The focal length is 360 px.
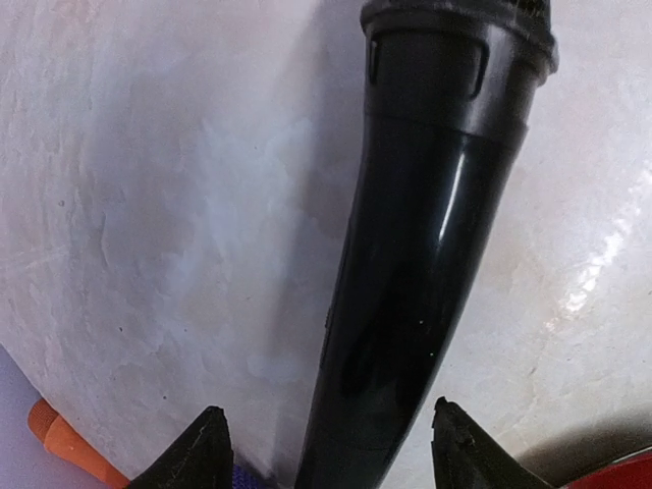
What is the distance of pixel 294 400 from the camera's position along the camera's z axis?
5.73 inches

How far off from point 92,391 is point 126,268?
115 mm

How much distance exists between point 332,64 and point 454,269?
78 mm

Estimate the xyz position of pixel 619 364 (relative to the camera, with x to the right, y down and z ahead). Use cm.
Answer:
(11.6, 4.7, 10.4)

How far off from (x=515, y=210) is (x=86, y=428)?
314 millimetres

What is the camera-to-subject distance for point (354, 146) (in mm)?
115

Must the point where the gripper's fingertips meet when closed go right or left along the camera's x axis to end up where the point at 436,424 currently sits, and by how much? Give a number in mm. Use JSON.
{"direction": "right", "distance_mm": 30}

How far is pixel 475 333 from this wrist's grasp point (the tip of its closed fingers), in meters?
0.06

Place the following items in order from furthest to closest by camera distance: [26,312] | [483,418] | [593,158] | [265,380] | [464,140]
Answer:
[26,312]
[265,380]
[483,418]
[593,158]
[464,140]

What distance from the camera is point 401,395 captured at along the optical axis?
0.09 meters

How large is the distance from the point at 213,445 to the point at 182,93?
4.92 inches

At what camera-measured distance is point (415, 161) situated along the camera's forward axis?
7.4 centimetres

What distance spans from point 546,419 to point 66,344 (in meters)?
0.27

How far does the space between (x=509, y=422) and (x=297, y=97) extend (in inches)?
5.87

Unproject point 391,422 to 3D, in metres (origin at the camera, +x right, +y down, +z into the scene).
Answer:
(0.019, 0.051, 0.095)

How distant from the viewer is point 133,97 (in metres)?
0.13

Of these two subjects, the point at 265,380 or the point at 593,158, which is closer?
the point at 593,158

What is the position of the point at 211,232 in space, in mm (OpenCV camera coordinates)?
(-46, -5, 137)

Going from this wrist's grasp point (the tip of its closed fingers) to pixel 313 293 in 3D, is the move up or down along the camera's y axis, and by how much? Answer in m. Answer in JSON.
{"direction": "up", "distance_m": 0.033}

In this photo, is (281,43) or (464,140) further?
(281,43)

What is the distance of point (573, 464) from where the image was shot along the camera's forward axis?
0.385 ft

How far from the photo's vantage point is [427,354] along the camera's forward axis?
88mm

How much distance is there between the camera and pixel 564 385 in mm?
112

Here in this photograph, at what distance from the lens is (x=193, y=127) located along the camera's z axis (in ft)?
0.42

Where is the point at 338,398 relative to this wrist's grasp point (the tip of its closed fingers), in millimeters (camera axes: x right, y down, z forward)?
(2, -7, 2)

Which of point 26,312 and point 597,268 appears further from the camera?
point 26,312

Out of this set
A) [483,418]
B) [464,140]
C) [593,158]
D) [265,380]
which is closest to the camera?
[464,140]
